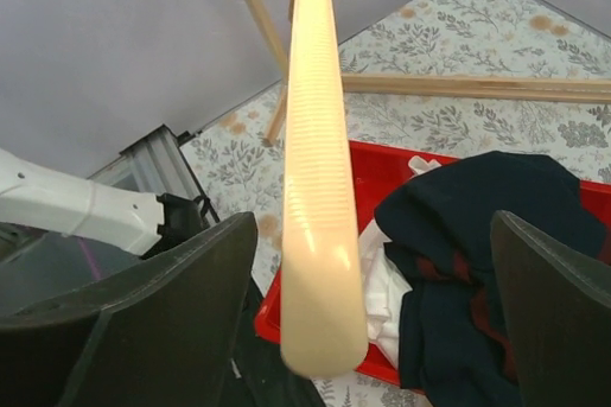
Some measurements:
Prompt: If the centre marker had to be moved to sit on the navy cloth seen at x=456, y=353, should the marker go right or left?
Response: Right

Prompt: Would the part of the navy cloth seen at x=456, y=353 be in the half of this photo touching the neighbouring image if the neighbour went on the right?
Response: Yes

